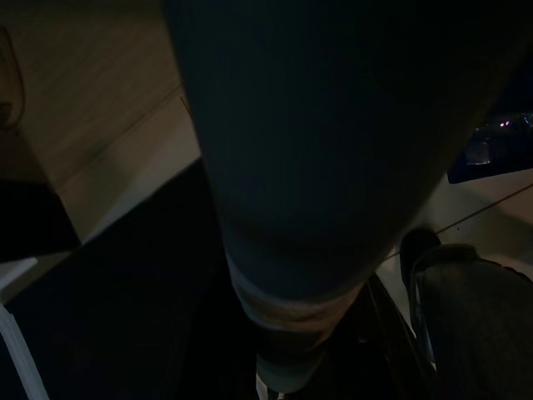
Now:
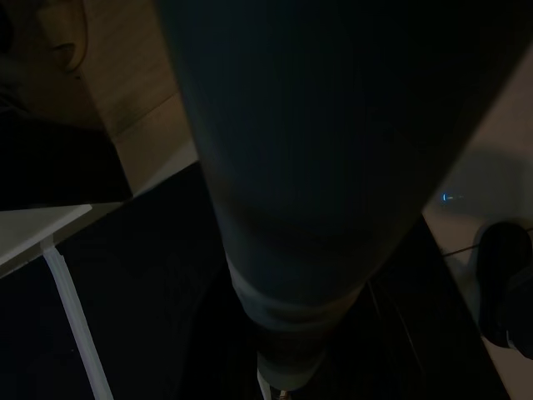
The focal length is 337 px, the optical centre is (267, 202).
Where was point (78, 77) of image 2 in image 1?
[18, 134]
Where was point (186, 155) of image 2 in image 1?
[129, 198]
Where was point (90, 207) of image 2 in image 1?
[35, 260]
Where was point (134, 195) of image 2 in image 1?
[82, 242]
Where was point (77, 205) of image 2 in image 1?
[20, 260]
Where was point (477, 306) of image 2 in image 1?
[408, 307]
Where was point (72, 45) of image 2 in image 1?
[9, 104]
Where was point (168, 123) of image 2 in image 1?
[110, 170]
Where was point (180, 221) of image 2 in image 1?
[129, 263]
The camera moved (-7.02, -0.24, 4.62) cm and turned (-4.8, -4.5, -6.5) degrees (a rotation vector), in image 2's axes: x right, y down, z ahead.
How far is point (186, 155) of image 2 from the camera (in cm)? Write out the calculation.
In image 1: (129, 198)
Lens distortion: small
With the camera's turn undone = (129, 198) rotated by (4.8, 4.5, 6.5) degrees = (161, 156)
Parallax in x = 161 − 186 = -25 px
Pixels from centre = 161 − 267 = -106 px
Depth = (focal length × move right − pixels from centre × move ahead) ÷ parallax = (337 × (-7.02) − (-106) × 4.62) ÷ (-25) = (-2365.74 − (-489.72)) ÷ (-25) = -1876.02 ÷ (-25) = 75.0 cm
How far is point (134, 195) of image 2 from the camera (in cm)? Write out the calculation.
In image 1: (82, 242)
Lens distortion: small
With the camera's turn undone = (82, 242) rotated by (4.8, 4.5, 6.5) degrees = (114, 194)
Parallax in x = 114 − 134 = -20 px
Pixels from centre = 114 − 267 = -153 px
Depth = (focal length × move right − pixels from centre × move ahead) ÷ parallax = (337 × (-7.02) − (-153) × 4.62) ÷ (-20) = (-2365.74 − (-706.86)) ÷ (-20) = -1658.88 ÷ (-20) = 82.9 cm
